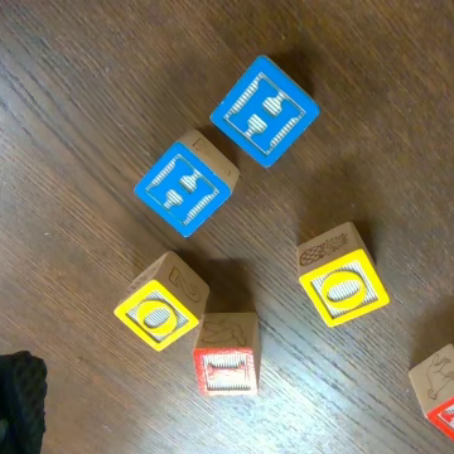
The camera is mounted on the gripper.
Query: To find the blue block at (183, 191) in the image after spotting the yellow-framed block at (356, 256), should I look left or right?
Result: left
Query: Pushing the yellow-framed block at (356, 256) rightward: does that bring it nearer the image centre?
Result: no
